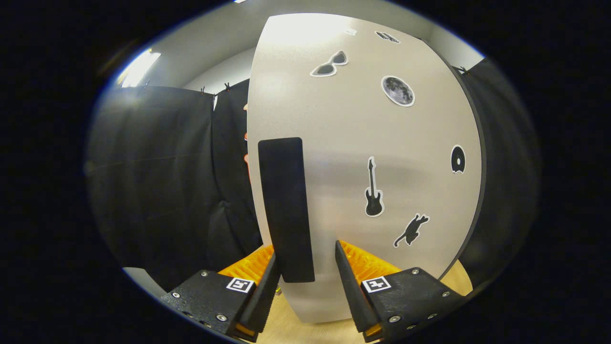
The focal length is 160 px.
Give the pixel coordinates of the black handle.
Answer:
[286, 210]

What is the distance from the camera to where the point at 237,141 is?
892mm

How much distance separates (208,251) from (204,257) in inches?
2.69

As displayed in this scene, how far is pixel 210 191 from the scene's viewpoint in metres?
0.879

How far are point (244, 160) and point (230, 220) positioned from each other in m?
0.474

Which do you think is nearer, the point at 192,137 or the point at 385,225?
the point at 385,225

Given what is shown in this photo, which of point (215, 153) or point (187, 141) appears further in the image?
point (215, 153)

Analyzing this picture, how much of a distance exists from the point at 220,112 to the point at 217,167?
0.458 m

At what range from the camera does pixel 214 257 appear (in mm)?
782

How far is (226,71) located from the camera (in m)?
0.867

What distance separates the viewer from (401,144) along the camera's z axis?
136 millimetres

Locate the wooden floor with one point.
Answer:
(296, 329)

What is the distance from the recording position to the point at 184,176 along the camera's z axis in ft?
2.450

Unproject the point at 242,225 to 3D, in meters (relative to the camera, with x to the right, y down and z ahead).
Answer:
(-0.462, 0.368, 0.957)

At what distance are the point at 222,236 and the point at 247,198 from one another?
358 millimetres

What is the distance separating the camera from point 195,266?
0.663 metres

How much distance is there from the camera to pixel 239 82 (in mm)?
841

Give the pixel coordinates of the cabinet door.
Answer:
[382,143]

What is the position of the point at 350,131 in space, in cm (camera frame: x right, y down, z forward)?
(3.8, -5.0, 13.8)
